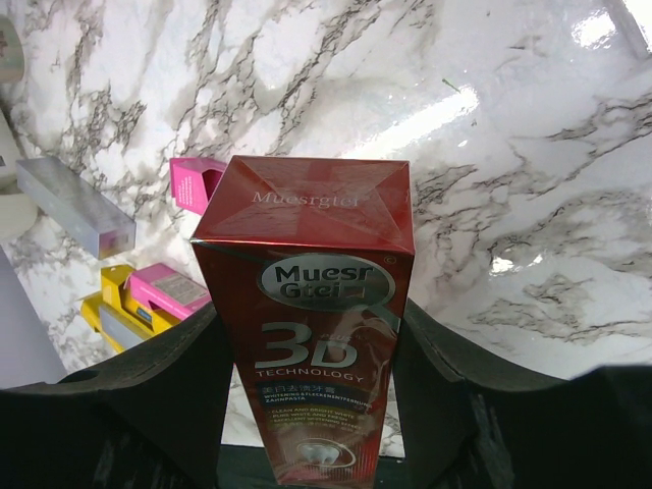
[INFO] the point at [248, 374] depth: 14.0 centimeters
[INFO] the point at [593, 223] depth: 21.0 centimeters
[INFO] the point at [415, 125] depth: 24.5 centimeters
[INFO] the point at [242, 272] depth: 10.3 centimeters
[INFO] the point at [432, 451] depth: 8.1 centimeters
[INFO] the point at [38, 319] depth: 74.8 centimeters
